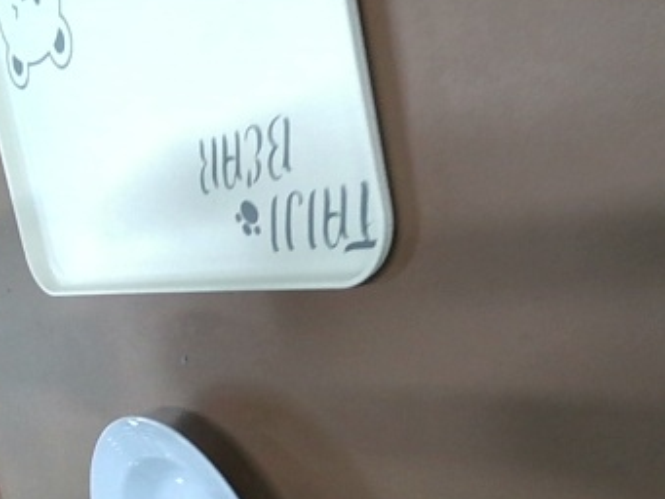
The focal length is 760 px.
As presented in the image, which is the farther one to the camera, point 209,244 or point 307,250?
point 209,244

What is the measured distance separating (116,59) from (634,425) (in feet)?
1.198

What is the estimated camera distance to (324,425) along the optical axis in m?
0.407

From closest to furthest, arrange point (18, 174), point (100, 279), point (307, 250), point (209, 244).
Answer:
point (307, 250) < point (209, 244) < point (100, 279) < point (18, 174)

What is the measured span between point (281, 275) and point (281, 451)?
0.362ft

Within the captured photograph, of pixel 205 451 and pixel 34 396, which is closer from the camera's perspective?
pixel 205 451

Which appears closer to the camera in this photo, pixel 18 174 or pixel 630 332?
pixel 630 332

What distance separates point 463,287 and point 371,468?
0.123m

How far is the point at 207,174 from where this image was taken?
16.99 inches

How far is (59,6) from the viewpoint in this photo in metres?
0.509

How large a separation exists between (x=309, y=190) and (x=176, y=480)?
0.250 m

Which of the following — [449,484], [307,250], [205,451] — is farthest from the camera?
[205,451]

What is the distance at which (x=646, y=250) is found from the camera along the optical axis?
0.856ft

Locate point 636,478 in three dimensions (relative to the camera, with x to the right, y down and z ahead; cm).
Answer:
(11.7, 8.8, 27.9)

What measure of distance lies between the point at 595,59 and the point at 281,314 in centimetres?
21.9

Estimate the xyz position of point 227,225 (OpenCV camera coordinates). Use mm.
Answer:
(-58, -13, 428)

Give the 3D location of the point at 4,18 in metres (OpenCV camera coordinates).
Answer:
(-0.237, -0.167, 0.569)

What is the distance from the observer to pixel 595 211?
0.894 feet

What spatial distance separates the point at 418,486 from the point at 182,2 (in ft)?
0.928

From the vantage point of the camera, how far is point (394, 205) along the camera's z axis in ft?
1.119

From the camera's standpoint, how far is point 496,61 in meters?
0.291

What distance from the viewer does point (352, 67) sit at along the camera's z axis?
338 millimetres

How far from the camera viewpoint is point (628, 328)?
27.1 cm
